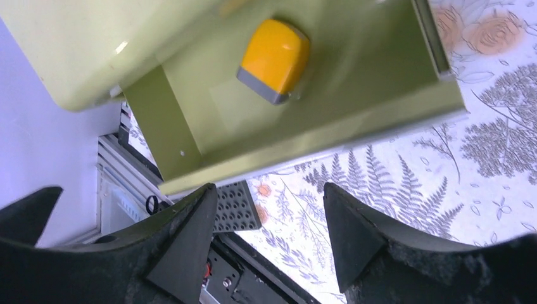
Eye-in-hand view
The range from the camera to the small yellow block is 195 mm.
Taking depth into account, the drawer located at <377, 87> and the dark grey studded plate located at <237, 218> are 278 mm apart.
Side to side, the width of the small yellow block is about 45 mm.
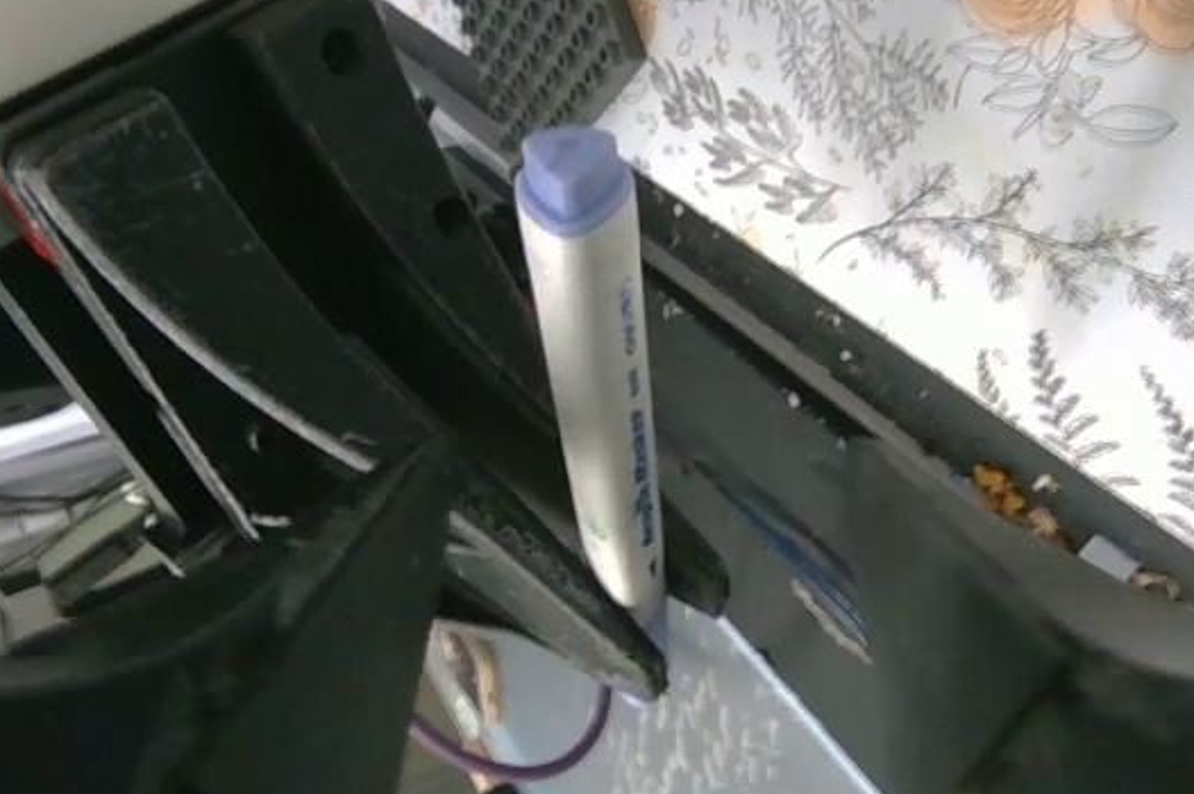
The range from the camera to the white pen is 102 mm.
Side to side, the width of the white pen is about 12 mm.
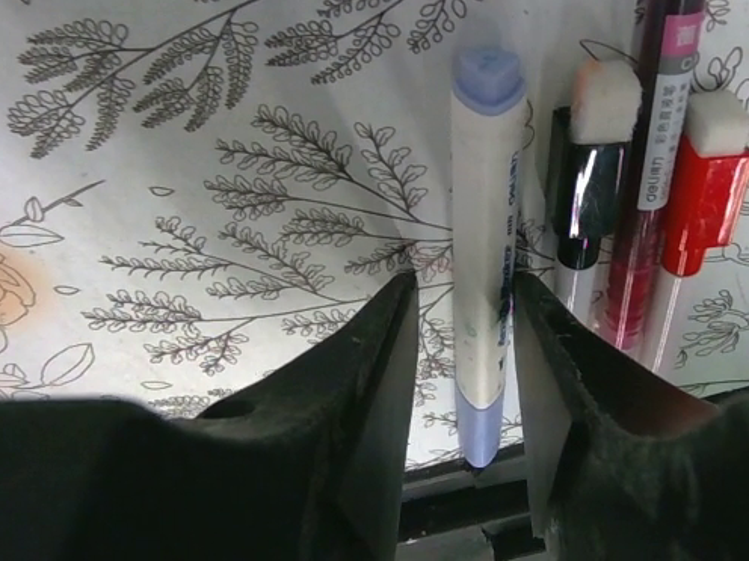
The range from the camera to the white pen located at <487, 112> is 110 mm.
